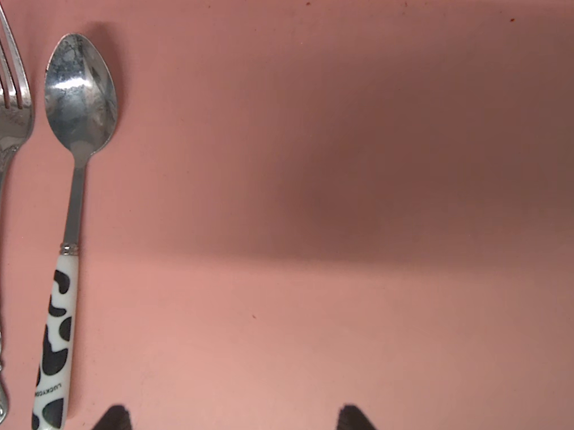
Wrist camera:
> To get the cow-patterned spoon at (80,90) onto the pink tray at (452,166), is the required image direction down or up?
Down.
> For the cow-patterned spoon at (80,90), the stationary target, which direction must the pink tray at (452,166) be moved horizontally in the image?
Left.
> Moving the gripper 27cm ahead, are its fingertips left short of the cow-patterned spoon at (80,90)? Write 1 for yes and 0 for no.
0
